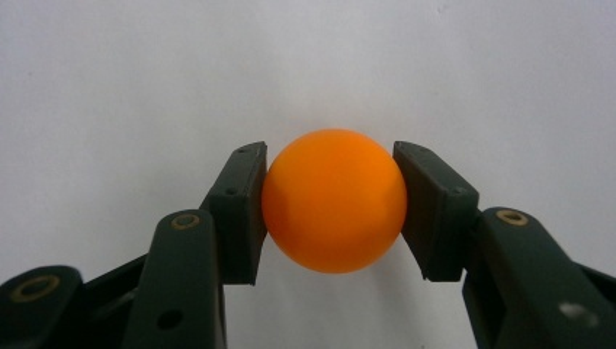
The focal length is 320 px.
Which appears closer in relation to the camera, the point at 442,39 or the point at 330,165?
the point at 330,165

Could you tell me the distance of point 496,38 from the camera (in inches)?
5.01

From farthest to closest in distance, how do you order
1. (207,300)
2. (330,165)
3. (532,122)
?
(532,122)
(330,165)
(207,300)

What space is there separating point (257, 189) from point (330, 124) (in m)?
0.056

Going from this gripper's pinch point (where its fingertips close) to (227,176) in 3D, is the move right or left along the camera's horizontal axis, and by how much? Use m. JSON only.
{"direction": "left", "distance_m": 0.030}

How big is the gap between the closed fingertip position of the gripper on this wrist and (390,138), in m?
0.037

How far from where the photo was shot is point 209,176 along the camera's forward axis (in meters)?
0.136

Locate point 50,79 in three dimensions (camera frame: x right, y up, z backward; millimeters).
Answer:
(-117, 43, -142)

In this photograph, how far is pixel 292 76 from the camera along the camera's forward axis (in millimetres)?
133

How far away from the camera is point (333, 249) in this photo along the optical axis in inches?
3.31

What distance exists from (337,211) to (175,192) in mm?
85

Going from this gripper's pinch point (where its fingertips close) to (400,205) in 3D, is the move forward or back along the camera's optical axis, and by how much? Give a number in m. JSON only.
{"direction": "back", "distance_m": 0.026}

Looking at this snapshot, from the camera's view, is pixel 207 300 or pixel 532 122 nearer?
pixel 207 300

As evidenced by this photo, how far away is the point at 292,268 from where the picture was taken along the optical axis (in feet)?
0.435

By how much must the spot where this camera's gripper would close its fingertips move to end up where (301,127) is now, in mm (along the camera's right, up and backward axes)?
(-11, 26, -20)

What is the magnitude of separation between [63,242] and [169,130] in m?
0.070

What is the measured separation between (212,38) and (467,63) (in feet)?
0.352

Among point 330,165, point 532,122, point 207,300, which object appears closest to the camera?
point 207,300

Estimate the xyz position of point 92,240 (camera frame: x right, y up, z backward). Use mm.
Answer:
(-96, -30, -140)

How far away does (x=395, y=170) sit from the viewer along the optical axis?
0.089 meters

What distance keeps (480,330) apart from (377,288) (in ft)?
0.210

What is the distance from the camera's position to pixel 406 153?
0.094 m

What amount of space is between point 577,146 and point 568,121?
0.034 ft

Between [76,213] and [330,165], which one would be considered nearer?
[330,165]

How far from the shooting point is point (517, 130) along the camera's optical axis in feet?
0.413

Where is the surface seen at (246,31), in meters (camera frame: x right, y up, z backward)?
(-0.026, 0.061, -0.135)

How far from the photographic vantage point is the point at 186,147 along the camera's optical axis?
0.137 meters
